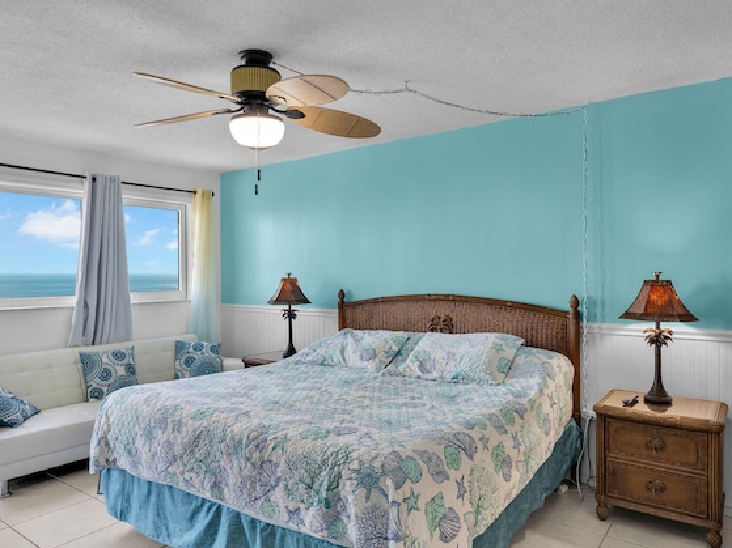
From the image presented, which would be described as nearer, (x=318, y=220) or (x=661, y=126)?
(x=661, y=126)

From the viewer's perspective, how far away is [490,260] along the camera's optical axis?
12.7 feet

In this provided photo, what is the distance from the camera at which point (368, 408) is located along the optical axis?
8.83 ft

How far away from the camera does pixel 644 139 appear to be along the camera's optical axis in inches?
127

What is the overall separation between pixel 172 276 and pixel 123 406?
276 centimetres

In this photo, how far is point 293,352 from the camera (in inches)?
185

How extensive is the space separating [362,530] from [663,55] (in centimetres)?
264

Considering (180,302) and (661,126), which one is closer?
(661,126)

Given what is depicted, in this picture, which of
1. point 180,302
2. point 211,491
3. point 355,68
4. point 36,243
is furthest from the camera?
point 180,302

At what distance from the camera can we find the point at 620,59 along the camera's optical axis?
2.70 m

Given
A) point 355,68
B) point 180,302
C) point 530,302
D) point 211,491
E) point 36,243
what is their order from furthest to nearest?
1. point 180,302
2. point 36,243
3. point 530,302
4. point 355,68
5. point 211,491

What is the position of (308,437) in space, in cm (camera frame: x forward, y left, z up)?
(220, 24, -68)

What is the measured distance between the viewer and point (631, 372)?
3.29 m

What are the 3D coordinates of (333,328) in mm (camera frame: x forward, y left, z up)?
(4784, 292, -494)

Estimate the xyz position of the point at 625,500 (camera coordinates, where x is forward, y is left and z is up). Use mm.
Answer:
(2877, -1424, -1243)

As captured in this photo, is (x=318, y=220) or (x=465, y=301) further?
(x=318, y=220)

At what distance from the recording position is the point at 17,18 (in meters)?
2.30

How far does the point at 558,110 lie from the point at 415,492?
2.75 m

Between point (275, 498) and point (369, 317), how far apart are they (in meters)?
2.41

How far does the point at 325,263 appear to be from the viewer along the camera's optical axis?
4.88 m

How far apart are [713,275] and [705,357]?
18.9 inches

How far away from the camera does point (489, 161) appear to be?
12.7ft

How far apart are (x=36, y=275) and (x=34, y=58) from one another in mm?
2329
